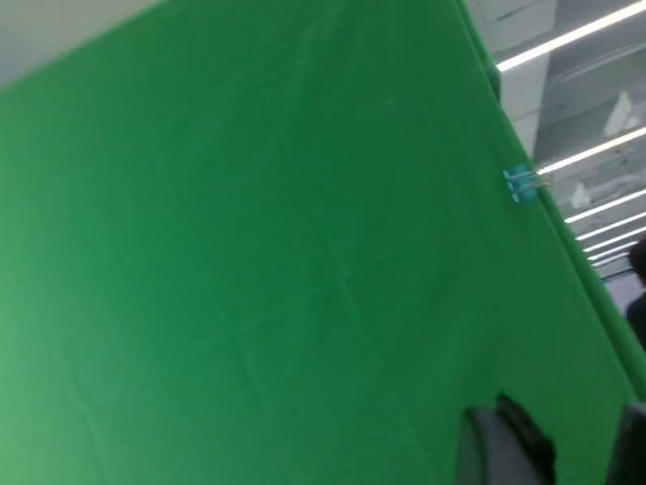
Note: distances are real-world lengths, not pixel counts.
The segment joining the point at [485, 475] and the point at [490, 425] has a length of 0.012 meters.
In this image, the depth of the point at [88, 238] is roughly 0.369 meters.
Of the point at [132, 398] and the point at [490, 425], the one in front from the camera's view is the point at [490, 425].
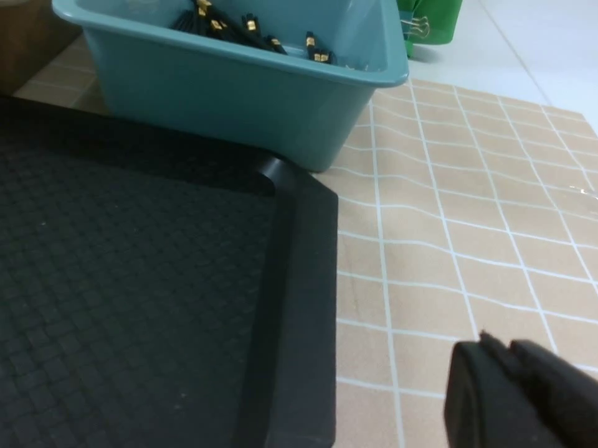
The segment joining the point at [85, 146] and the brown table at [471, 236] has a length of 0.280 meters.
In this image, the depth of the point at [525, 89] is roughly 0.654 meters.
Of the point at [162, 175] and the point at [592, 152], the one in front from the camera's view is the point at [162, 175].
